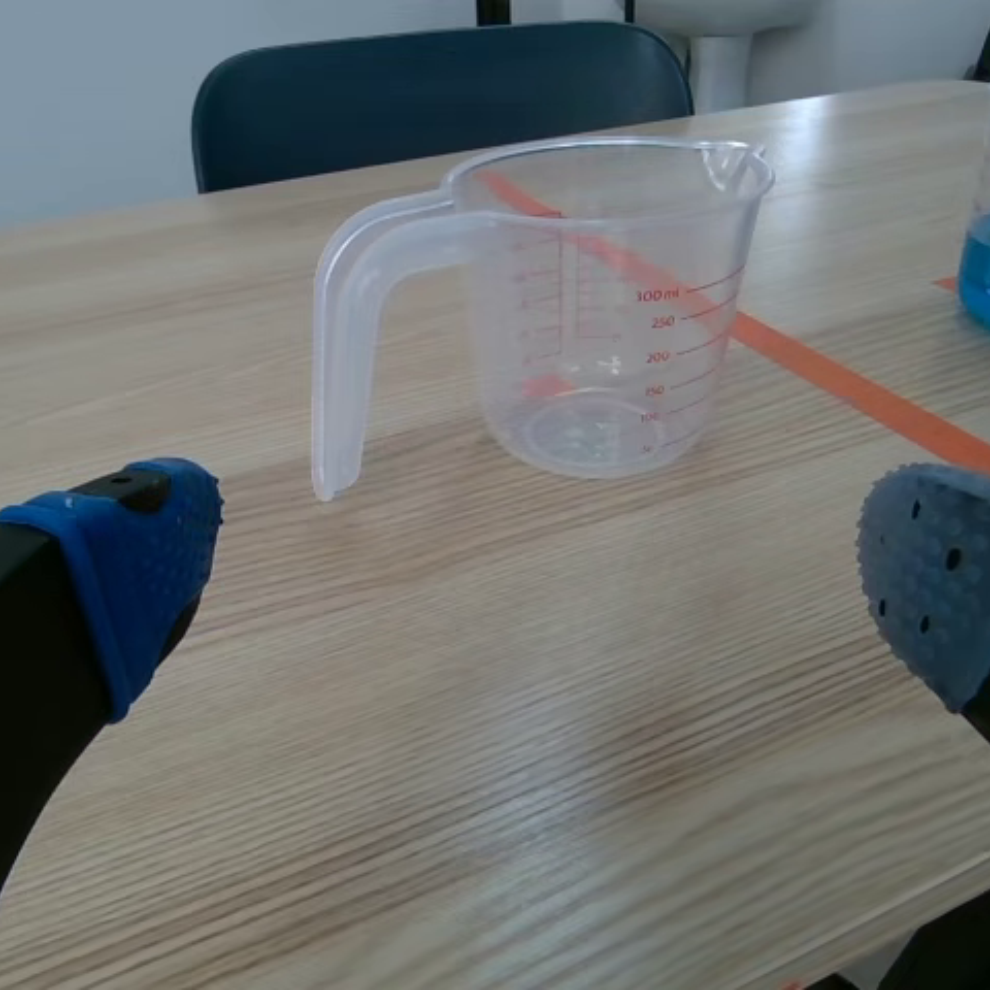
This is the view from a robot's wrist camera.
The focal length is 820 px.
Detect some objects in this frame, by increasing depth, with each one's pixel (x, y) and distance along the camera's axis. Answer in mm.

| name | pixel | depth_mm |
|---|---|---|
| clear plastic measuring cup | [603, 275] | 211 |
| dark blue chair | [287, 112] | 667 |

